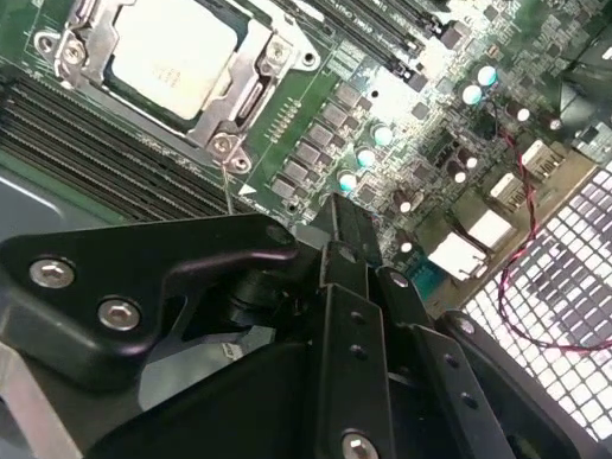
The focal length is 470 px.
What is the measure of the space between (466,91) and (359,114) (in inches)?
1.85

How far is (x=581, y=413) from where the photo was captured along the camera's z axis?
0.468 feet

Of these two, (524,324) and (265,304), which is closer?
(265,304)

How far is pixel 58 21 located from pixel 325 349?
0.629ft

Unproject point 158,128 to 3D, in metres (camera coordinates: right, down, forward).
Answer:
(-0.068, -0.046, 0.217)

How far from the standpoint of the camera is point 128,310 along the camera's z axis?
72mm

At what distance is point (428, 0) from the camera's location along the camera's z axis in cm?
19.1

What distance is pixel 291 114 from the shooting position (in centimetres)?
21.5

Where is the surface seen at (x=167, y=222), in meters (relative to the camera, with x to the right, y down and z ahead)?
(-0.029, -0.001, 0.098)

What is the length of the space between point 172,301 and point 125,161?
0.489 feet

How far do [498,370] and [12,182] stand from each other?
0.225m

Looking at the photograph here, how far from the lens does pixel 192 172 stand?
227mm

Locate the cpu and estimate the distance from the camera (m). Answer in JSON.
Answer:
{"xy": [177, 50], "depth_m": 0.196}

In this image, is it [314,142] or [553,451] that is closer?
[553,451]

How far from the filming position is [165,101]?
204 millimetres

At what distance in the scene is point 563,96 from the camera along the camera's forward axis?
21.3 centimetres

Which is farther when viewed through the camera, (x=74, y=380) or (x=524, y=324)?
(x=524, y=324)

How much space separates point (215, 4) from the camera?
0.626 feet
